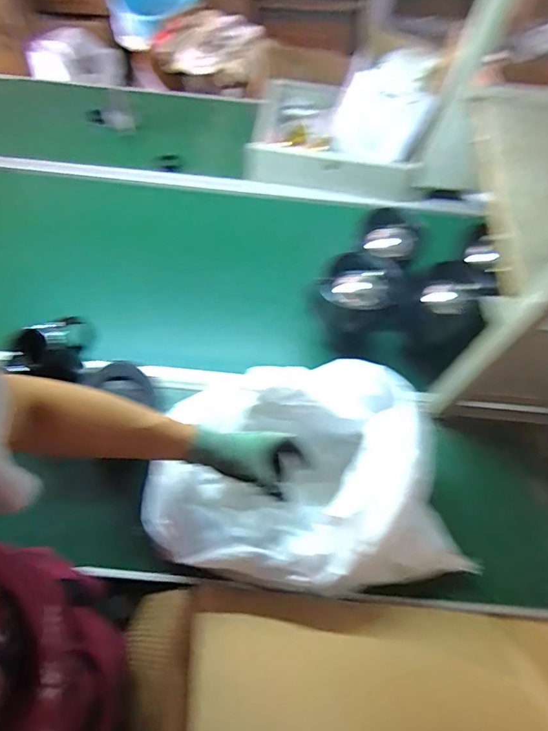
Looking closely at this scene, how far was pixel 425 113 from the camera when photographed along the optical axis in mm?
1023

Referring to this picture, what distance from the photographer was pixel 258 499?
2.601 ft

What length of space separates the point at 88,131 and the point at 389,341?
3.416 ft

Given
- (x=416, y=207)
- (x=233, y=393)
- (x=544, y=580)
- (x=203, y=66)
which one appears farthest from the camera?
(x=203, y=66)

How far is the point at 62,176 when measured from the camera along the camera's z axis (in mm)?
1166

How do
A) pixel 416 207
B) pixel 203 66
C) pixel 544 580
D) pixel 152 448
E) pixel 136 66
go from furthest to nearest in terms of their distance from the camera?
pixel 136 66
pixel 203 66
pixel 416 207
pixel 544 580
pixel 152 448

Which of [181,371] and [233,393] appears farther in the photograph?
[181,371]

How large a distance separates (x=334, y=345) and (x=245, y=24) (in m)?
1.463

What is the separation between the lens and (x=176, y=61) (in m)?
1.680

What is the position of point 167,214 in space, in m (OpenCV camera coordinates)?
(-0.279, -0.393, 1.204)

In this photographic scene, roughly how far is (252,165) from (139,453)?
2.802 ft

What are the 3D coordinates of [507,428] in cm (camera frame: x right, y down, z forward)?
(45.9, 12.5, 94.7)

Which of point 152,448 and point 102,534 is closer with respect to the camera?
point 152,448

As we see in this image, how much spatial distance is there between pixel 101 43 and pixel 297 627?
2.769 m

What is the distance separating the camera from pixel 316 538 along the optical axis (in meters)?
0.618

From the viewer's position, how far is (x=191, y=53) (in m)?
1.590

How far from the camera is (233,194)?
3.807 ft

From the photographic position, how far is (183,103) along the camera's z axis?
1.269 m

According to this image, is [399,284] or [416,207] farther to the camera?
[416,207]

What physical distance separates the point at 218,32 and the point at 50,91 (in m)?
0.713

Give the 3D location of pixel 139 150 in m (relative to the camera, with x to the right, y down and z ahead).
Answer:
(-0.383, -0.611, 1.307)

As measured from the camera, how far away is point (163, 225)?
121.9cm

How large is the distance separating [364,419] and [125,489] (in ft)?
1.354
